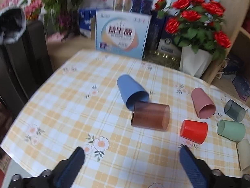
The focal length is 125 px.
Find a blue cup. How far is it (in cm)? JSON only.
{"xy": [131, 94], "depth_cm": 32.0}
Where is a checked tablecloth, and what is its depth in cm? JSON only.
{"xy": [71, 106], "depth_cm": 34.7}
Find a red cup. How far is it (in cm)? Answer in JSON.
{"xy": [193, 131], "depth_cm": 30.0}
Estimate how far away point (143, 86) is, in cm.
44.8
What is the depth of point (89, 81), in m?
0.424
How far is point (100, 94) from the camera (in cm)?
39.3
